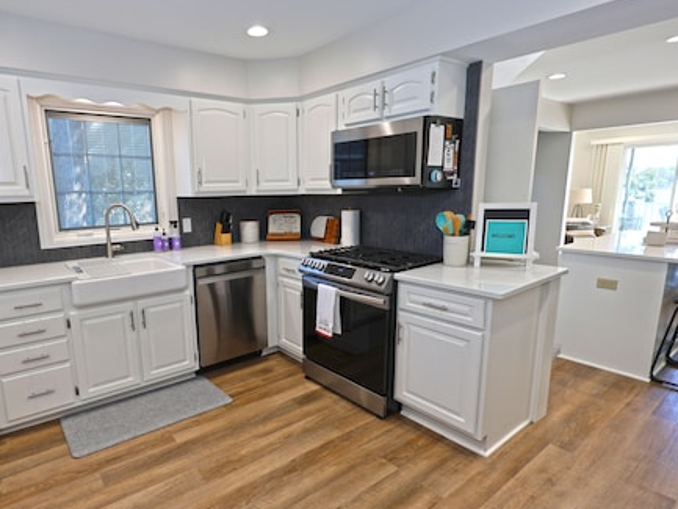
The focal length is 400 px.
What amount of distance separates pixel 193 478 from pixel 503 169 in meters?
2.90

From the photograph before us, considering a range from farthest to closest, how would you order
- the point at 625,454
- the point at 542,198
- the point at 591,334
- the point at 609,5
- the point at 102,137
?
the point at 542,198, the point at 591,334, the point at 102,137, the point at 625,454, the point at 609,5

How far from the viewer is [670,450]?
2498 mm

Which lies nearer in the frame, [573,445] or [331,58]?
[573,445]

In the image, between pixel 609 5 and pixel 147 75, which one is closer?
pixel 609 5

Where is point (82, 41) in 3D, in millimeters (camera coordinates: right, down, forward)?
(-1743, -1439, 2502)

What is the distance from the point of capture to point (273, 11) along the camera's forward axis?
2534 millimetres

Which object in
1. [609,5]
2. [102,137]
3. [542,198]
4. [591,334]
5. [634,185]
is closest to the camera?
[609,5]

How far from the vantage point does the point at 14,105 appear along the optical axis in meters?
2.23

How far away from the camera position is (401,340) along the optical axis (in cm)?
251

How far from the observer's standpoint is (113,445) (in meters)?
2.12

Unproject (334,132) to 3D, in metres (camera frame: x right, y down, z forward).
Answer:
(-0.07, -0.92, 3.11)

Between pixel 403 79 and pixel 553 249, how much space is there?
3.41m

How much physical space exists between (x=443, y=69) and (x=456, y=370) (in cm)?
179

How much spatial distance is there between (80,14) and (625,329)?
4381mm

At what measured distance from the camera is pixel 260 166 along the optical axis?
350 centimetres

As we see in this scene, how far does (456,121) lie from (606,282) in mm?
1792

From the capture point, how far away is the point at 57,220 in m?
2.77

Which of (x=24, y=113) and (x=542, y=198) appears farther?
(x=542, y=198)

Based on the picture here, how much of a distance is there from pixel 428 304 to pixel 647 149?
24.4 feet

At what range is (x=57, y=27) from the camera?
2393mm

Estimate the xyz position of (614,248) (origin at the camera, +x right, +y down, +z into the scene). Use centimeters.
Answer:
(212, -4, 359)

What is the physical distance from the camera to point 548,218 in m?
5.20
